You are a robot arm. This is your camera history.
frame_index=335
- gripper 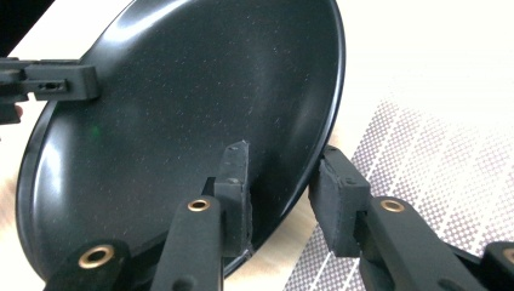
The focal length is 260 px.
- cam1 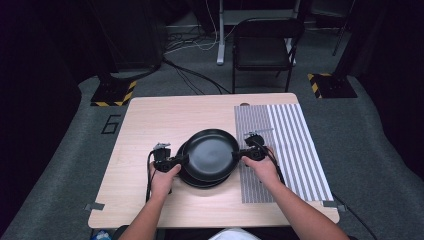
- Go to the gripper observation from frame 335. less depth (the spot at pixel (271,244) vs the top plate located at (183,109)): The spot at pixel (271,244).
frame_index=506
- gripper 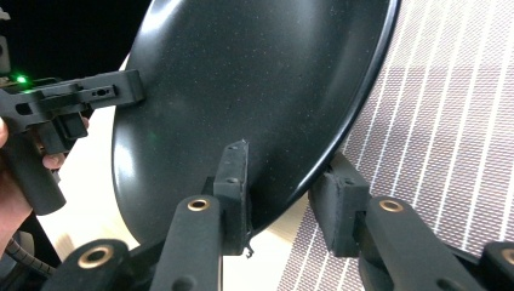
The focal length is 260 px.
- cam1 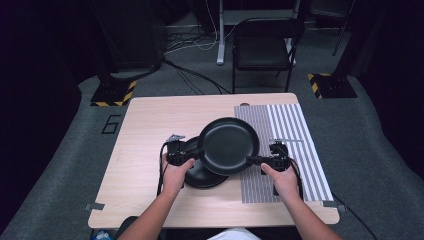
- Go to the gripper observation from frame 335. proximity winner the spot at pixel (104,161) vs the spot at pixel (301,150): The spot at pixel (301,150).
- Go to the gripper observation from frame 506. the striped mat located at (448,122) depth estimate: 16.0 cm.
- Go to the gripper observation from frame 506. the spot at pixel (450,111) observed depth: 16.2 cm.
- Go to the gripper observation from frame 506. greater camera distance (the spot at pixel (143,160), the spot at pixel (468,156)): The spot at pixel (143,160).
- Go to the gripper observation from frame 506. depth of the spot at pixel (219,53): 17.6 cm.
